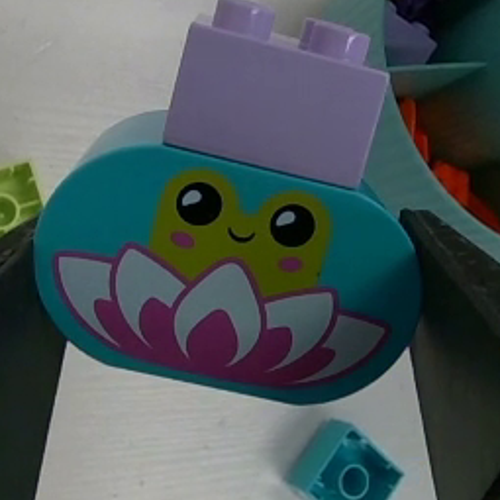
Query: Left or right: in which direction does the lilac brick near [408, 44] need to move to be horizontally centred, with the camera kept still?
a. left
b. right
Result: a.
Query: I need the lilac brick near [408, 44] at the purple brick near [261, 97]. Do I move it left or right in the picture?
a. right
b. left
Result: b.
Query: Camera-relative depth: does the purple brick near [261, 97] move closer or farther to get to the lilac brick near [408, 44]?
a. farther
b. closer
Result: a.
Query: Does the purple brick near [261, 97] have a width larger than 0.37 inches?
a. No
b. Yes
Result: b.
